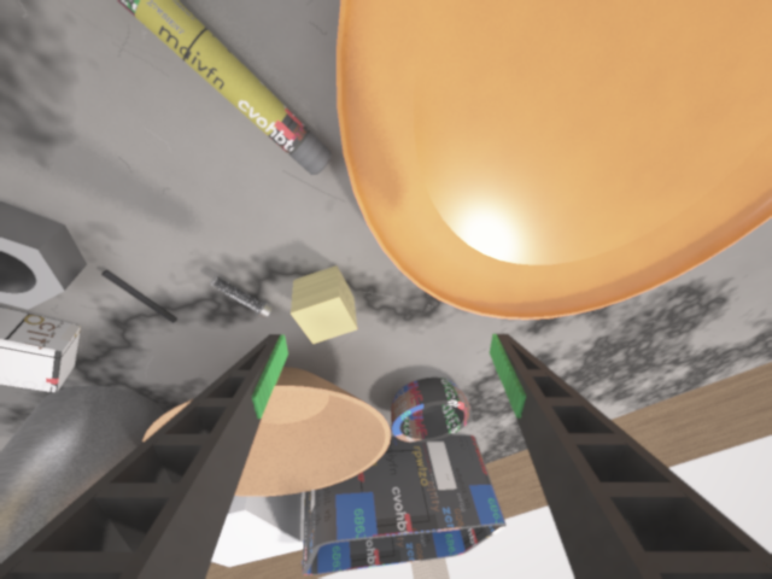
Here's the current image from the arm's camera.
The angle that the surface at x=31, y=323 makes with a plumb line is 0 deg.
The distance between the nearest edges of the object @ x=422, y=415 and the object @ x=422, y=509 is 1.3 inches.
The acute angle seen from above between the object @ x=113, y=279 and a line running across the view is 64 deg.
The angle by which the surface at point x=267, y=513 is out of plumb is 0 deg.
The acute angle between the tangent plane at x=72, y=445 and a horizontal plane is 87 deg.
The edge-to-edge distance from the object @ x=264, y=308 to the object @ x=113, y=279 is 1.2 inches.
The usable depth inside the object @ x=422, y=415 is 0.7 inches.
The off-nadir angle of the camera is 42 deg.
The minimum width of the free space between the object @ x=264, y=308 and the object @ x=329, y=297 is 0.6 inches.
